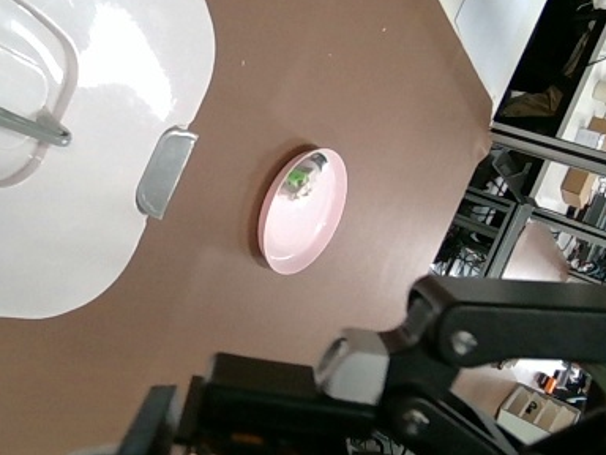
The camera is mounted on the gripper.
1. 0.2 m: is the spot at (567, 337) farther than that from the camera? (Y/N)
N
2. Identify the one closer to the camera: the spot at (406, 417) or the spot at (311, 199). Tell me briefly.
The spot at (406, 417), it seems.
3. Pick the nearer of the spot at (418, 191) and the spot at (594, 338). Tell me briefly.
Closer: the spot at (594, 338)
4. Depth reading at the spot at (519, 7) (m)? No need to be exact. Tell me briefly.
Around 1.22 m.
